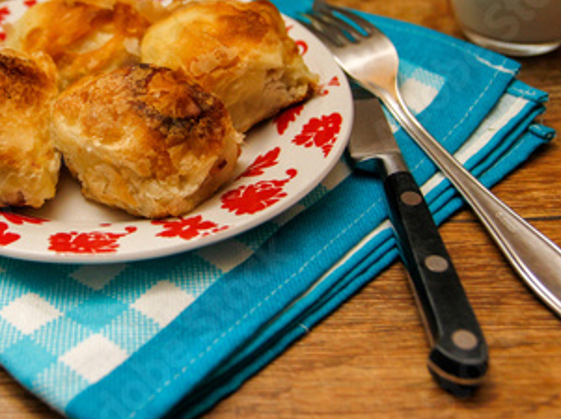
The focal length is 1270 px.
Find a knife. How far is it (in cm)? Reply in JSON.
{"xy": [424, 257], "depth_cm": 48.4}
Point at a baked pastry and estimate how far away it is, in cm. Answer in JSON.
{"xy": [144, 140], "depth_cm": 50.3}
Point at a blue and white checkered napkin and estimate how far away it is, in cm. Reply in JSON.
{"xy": [211, 285], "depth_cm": 49.7}
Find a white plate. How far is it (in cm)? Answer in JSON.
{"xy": [75, 216], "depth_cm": 52.9}
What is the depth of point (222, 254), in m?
0.51
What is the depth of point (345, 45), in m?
0.62
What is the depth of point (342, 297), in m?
0.50
